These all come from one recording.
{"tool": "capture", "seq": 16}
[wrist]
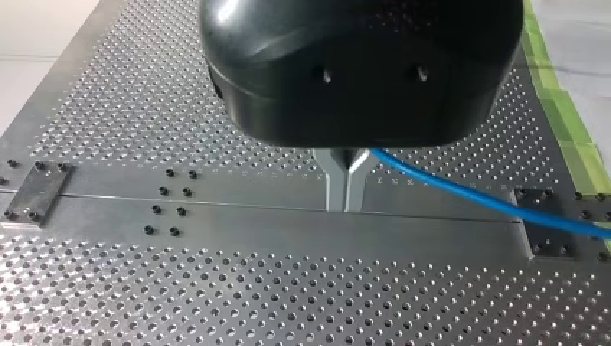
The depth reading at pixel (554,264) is 49.8 centimeters.
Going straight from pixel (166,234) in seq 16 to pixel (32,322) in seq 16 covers 15.7 centimeters.
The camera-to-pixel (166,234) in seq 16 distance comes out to 51.9 centimeters.
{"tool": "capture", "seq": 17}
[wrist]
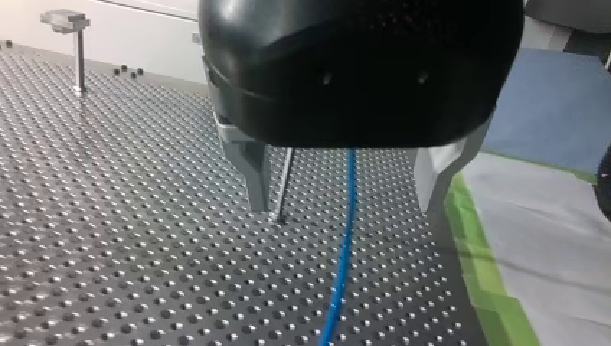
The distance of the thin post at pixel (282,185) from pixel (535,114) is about 77.6 centimeters.
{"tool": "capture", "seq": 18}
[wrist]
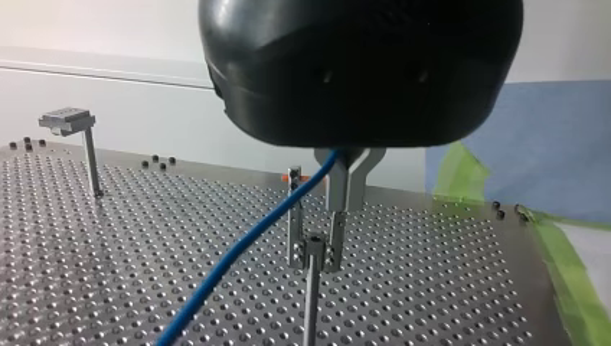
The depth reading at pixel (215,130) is 117.9 centimeters.
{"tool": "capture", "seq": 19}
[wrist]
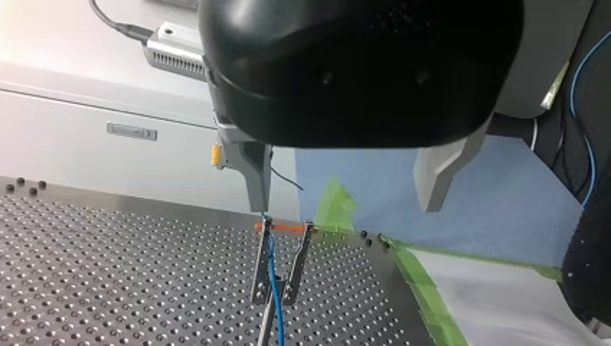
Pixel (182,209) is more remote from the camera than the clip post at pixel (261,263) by 38.5 centimeters.
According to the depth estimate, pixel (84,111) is 105.7 centimeters from the camera.
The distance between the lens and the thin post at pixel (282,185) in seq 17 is 44.3 centimeters.
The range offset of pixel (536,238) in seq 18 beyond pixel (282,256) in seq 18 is 7.3 centimeters.
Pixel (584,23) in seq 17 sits 113.7 centimeters from the camera.
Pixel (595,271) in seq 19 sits 67.9 centimeters from the camera.
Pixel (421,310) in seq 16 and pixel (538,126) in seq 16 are 35.9 centimeters apart.
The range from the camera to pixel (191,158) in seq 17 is 54.6 centimeters.
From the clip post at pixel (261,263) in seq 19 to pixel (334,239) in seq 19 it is 40.6 centimeters.
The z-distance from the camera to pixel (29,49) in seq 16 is 173.6 centimeters.
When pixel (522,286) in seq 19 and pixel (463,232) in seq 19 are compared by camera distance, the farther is pixel (463,232) in seq 19.
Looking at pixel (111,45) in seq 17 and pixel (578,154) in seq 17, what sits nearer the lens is pixel (578,154) in seq 17.
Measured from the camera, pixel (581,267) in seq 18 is 48.6 centimeters away.
